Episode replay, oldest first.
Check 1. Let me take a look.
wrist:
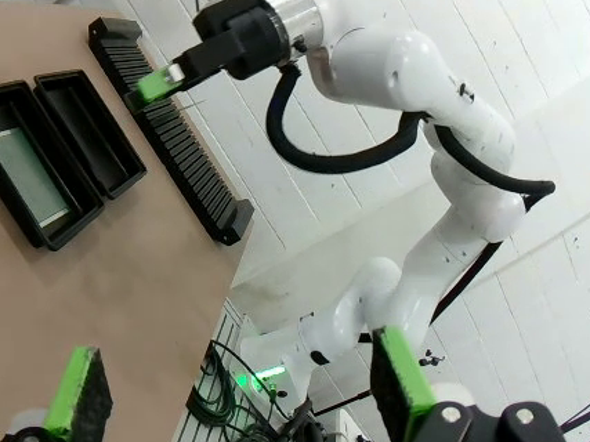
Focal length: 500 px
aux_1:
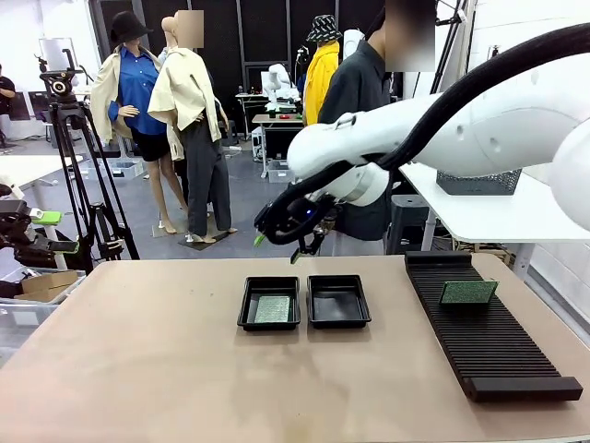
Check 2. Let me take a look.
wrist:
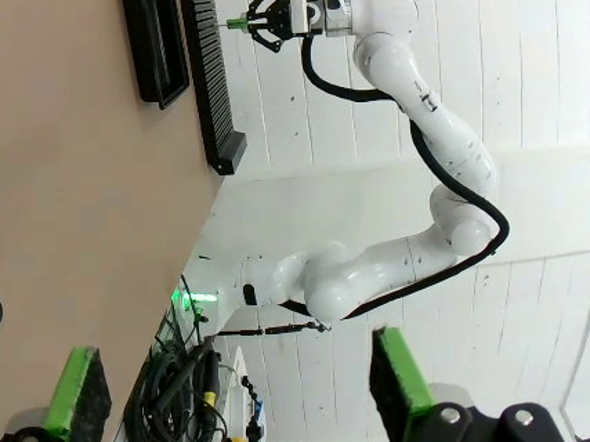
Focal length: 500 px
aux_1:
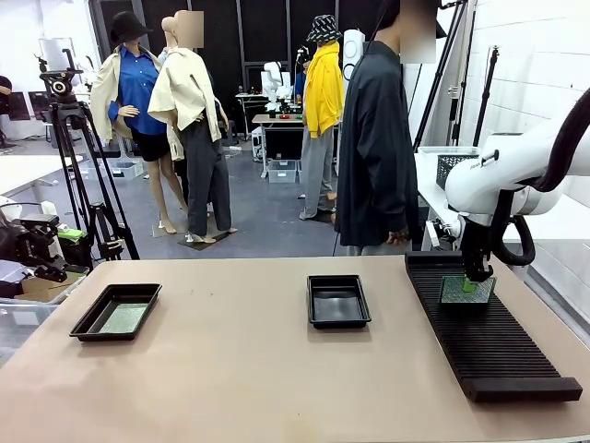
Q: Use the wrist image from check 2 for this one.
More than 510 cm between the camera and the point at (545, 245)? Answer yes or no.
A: no
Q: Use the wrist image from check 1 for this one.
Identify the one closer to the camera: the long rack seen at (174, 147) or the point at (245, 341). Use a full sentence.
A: Of the two, the long rack seen at (174, 147) and the point at (245, 341), the one nearest the camera is the long rack seen at (174, 147).
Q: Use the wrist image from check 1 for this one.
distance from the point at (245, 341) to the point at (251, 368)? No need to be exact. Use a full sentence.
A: From the point at (245, 341) to the point at (251, 368) it is 8 cm.
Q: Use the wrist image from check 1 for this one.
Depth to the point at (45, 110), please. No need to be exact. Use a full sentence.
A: Along the camera's viewing axis, the point at (45, 110) is 55 cm out.
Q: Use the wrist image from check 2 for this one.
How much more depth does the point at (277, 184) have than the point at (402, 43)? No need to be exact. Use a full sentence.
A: The camera's distance to the point at (277, 184) is greater than its distance to the point at (402, 43) by 125 cm.
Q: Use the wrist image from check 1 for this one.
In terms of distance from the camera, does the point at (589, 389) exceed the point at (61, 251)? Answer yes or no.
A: yes
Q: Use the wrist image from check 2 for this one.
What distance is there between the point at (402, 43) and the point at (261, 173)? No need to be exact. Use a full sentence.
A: The 3D distance between the point at (402, 43) and the point at (261, 173) comes to 131 cm.
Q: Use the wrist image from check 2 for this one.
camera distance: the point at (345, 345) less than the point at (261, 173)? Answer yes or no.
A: no
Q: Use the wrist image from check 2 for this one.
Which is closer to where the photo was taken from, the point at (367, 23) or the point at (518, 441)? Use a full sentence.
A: Depth-wise, of the point at (367, 23) and the point at (518, 441), the nearer is the point at (518, 441).
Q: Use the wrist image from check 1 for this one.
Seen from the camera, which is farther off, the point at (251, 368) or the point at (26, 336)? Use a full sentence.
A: Depth comparison of the point at (251, 368) and the point at (26, 336): the farther is the point at (251, 368).
